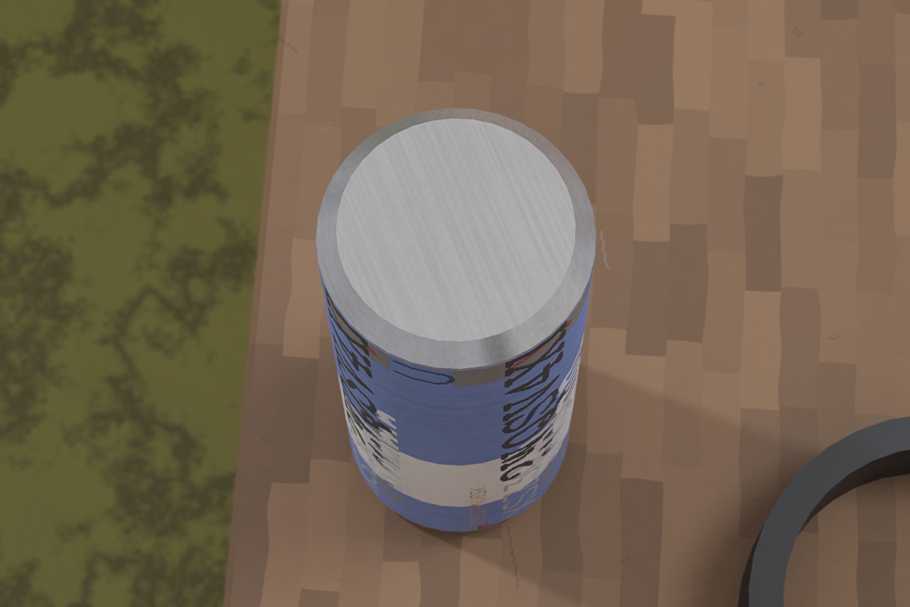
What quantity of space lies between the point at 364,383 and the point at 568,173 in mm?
61

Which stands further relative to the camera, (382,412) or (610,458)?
(610,458)

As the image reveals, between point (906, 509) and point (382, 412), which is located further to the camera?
point (906, 509)

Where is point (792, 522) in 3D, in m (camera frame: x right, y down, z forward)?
(0.077, 0.050, 0.520)

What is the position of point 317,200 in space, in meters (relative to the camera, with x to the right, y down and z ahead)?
(-0.035, -0.026, 0.573)

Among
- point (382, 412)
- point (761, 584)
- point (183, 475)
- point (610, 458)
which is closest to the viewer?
point (382, 412)

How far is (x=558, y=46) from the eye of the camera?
58.7 centimetres

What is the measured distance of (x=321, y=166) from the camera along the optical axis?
0.576 m

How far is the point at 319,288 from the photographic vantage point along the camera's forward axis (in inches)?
22.25

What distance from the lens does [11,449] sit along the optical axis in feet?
4.263

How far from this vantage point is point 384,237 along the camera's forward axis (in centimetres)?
42.6

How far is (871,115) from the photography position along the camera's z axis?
580 millimetres

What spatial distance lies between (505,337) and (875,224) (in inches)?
7.09

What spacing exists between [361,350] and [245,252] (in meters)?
0.912

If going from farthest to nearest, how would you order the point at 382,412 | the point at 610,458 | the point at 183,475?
the point at 183,475
the point at 610,458
the point at 382,412

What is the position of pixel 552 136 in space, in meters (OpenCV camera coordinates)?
(0.025, -0.043, 0.578)

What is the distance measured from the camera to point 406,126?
434mm

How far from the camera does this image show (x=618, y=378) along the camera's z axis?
0.557 meters

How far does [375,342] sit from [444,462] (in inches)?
2.62

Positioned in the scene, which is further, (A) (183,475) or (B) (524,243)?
(A) (183,475)

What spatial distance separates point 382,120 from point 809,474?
0.144 meters

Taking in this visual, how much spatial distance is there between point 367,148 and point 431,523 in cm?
13.1

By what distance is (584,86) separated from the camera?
583 mm
